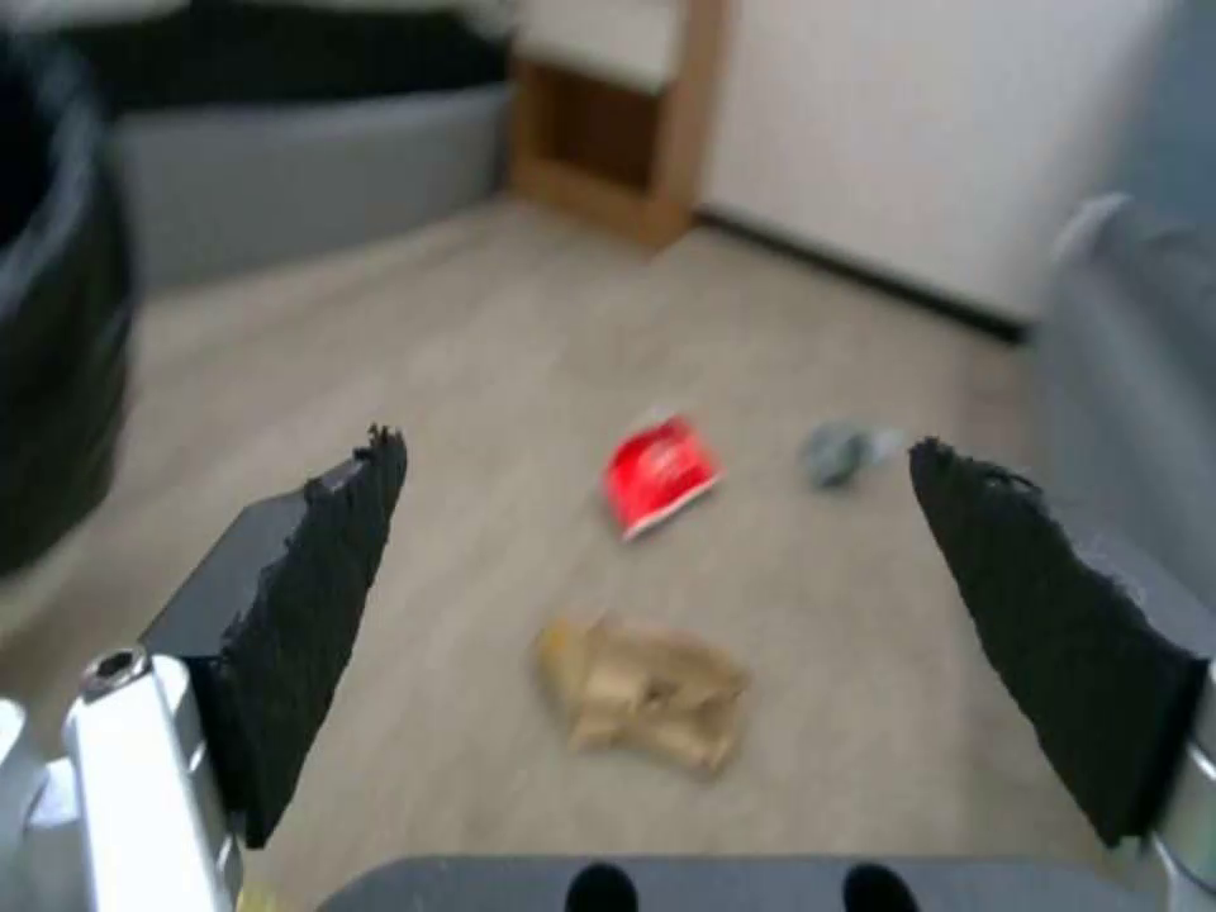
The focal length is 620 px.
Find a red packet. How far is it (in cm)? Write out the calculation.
Position in the image: (659, 473)
Edges: (606, 501), (703, 445)
Span in the image = √((703 − 606)² + (501 − 445)²) = 112 px
Real span ≈ 15.0 cm
Distance from the camera = focal length × real span / span in the image = 620 × 15.0 / 112 = 83.0 cm
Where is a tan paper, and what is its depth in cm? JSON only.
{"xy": [647, 689], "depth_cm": 54.7}
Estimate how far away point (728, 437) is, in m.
0.959
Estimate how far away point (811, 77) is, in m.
1.455
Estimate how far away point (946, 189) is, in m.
1.401
